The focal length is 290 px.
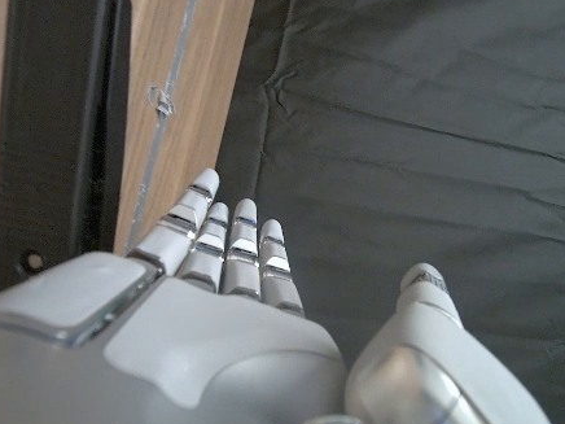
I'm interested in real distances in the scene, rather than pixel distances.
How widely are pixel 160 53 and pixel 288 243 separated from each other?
1.212 ft

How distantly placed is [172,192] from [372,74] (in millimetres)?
477

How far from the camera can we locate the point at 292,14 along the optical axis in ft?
2.01

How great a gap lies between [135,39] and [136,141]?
0.239 ft

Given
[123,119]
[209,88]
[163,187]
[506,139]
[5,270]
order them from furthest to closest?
[506,139], [209,88], [163,187], [123,119], [5,270]

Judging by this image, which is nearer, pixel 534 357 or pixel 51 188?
pixel 51 188

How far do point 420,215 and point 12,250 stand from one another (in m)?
0.61

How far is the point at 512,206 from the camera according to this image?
2.005ft

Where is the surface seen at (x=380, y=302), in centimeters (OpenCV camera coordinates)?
(19.6, 16.9, 56.6)

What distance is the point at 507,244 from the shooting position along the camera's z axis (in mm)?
603

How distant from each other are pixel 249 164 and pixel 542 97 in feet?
2.15

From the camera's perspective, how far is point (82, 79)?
14.2cm

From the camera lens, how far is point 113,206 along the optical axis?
184 mm

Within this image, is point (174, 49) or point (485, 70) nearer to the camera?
point (174, 49)

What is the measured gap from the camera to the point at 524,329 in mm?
591

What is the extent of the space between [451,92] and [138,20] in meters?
0.63

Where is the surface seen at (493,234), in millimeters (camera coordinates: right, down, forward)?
(441, 44, 602)

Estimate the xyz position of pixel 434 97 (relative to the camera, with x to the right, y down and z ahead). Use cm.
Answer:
(32.3, -22.2, 62.4)

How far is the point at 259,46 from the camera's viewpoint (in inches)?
23.61

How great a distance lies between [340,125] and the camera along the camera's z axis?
0.60 meters

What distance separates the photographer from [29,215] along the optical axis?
141 millimetres

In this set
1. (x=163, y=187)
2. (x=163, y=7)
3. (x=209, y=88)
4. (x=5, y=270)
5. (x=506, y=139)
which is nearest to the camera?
(x=5, y=270)
